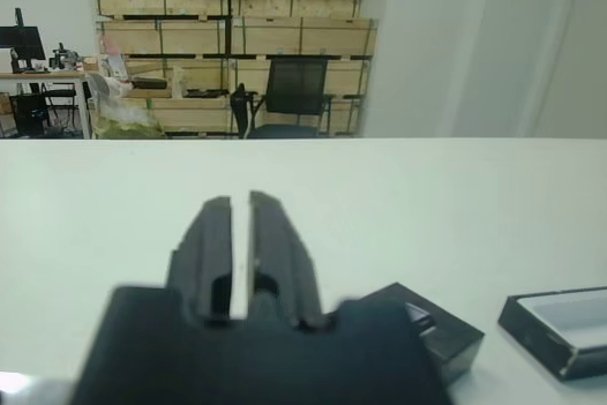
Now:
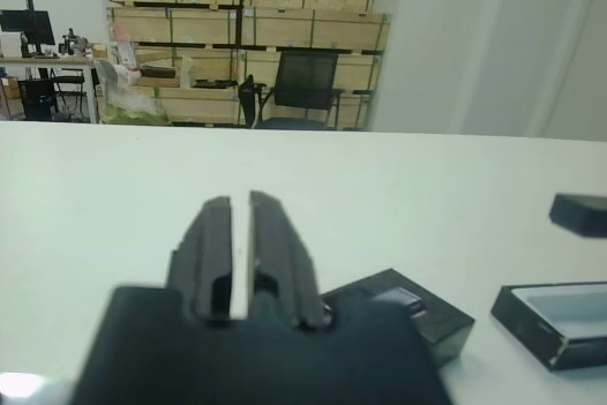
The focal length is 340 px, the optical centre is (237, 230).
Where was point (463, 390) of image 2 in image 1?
[473, 404]
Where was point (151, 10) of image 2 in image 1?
[141, 23]
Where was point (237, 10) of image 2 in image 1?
[226, 21]
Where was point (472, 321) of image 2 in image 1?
[481, 335]
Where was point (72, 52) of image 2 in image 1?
[62, 66]
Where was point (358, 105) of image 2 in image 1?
[349, 110]
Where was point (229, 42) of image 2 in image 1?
[219, 51]
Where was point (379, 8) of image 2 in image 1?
[365, 14]
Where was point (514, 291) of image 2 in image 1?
[519, 301]
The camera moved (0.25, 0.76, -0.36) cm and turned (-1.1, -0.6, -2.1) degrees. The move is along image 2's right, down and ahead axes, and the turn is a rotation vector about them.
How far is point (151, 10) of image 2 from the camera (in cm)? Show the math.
In image 1: (141, 23)
Lens distortion: small
With the camera's turn undone = (141, 23) rotated by (1.1, 0.6, 2.1) degrees = (152, 11)
Disparity in x = 152 − 151 = 1 px, too small to triangulate
Depth ≈ 234.9 cm
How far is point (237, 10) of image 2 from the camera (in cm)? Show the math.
In image 1: (226, 21)
Lens distortion: small
With the camera's turn undone = (226, 21) rotated by (1.1, 0.6, 2.1) degrees = (237, 12)
Disparity in y = 12 − 10 = 2 px, too small to triangulate
Depth ≈ 234.5 cm
